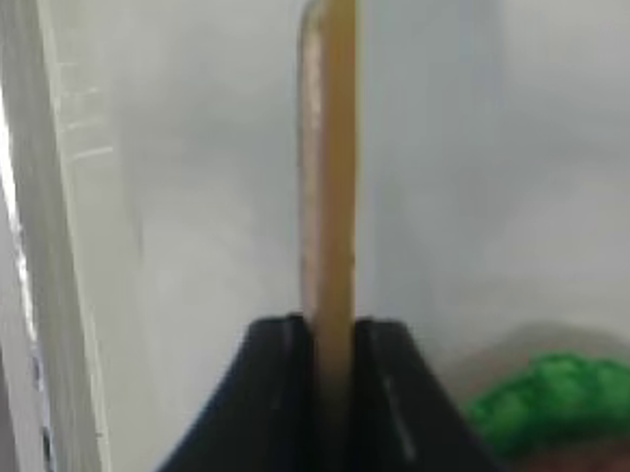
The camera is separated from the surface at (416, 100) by 29 centimeters.
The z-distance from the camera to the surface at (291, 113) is 28 centimeters.
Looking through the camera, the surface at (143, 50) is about 28 centimeters away.
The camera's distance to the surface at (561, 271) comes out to 30 centimeters.
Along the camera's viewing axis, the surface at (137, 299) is 29 centimeters out.
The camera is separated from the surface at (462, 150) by 29 centimeters.
